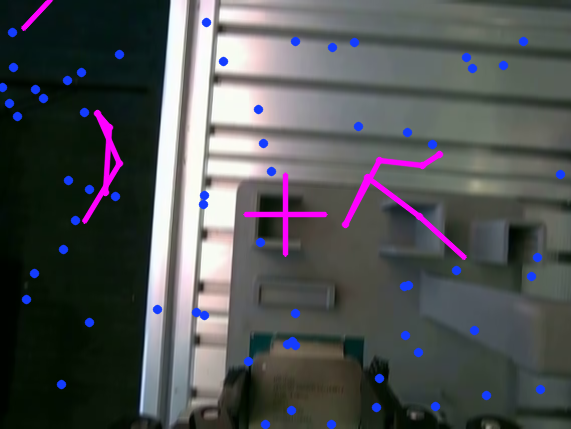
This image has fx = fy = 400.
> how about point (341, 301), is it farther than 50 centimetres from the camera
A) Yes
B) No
B) No
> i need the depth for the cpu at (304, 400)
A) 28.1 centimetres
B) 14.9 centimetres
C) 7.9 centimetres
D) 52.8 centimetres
B) 14.9 centimetres
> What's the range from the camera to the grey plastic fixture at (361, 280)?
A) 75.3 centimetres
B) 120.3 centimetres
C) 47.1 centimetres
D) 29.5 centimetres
D) 29.5 centimetres
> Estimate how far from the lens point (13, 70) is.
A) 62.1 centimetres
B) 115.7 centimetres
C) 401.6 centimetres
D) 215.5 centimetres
B) 115.7 centimetres
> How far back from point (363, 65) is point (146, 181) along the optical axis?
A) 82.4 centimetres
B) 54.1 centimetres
A) 82.4 centimetres
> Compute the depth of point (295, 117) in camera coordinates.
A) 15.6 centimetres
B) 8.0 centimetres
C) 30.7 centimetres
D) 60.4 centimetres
C) 30.7 centimetres
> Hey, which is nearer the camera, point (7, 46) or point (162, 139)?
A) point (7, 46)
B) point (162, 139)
B) point (162, 139)
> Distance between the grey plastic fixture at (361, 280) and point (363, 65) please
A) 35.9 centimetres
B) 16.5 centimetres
B) 16.5 centimetres
